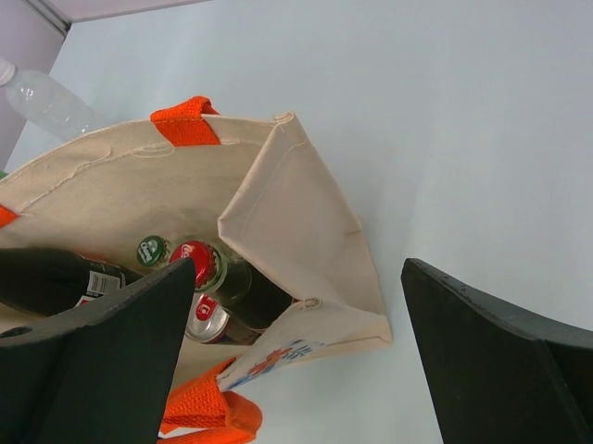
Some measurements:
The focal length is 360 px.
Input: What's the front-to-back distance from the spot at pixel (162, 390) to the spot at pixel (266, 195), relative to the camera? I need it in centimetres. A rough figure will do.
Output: 9 cm
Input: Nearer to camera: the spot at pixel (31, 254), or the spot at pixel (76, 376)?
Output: the spot at pixel (76, 376)
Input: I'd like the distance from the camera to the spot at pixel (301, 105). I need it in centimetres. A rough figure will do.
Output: 51 cm
